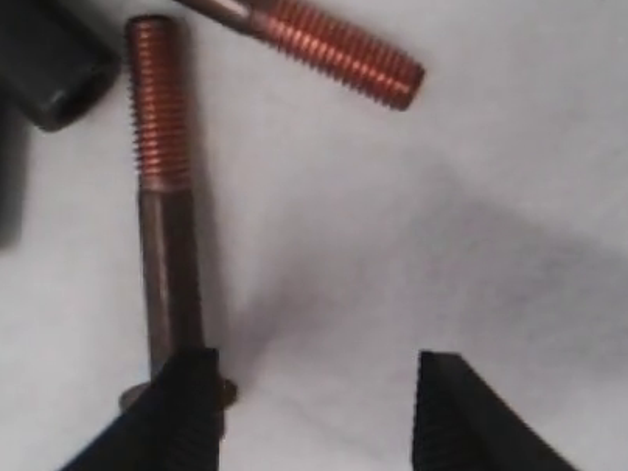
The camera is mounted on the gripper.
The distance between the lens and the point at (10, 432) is 15.4 cm.
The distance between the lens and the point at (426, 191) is 13.5 cm.
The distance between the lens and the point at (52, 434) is 15.3 cm.
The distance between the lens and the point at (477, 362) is 14.1 cm.
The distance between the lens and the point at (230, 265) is 14.2 cm.
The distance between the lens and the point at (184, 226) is 13.0 cm.
